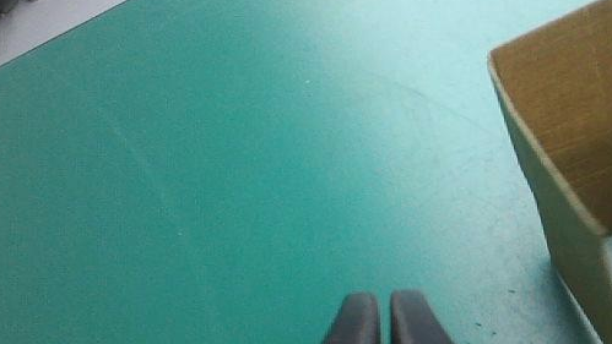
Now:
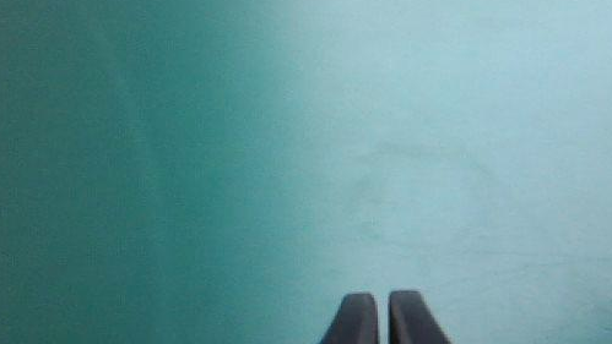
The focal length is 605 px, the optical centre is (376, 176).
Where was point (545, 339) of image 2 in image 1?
[498, 214]
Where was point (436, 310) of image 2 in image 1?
[402, 220]
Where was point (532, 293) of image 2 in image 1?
[480, 179]
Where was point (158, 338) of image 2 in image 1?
[197, 309]
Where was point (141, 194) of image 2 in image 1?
[159, 208]
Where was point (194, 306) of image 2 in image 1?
[217, 278]
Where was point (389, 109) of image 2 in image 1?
[331, 70]
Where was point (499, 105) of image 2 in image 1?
[423, 31]
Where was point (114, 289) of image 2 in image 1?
[158, 284]
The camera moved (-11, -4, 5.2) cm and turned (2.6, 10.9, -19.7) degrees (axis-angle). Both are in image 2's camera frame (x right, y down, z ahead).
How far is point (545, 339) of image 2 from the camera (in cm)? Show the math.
In image 1: (498, 214)
Lens distortion: small
Corrected for the turn = (498, 214) rotated by (-2.6, -10.9, 19.7) degrees = (360, 259)
Disparity in x = 360 - 545 = -185 px
Pixels from centre = 360 - 376 = -16 px
Depth = (focal length * move right - pixels from centre * move ahead) / disparity = (605 * (-11) - (-16) * 5.2) / (-185) = (-6655 - (-83.2)) / (-185) = -6571.8 / (-185) = 35.5 cm
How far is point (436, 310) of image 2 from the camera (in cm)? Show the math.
In image 1: (402, 220)
Lens distortion: small
Corrected for the turn = (402, 220) rotated by (-2.6, -10.9, 19.7) degrees = (267, 234)
Disparity in x = 267 - 436 = -169 px
Pixels from centre = 267 - 376 = -109 px
Depth = (focal length * move right - pixels from centre * move ahead) / disparity = (605 * (-11) - (-109) * 5.2) / (-169) = (-6655 - (-566.8)) / (-169) = -6088.2 / (-169) = 36.0 cm
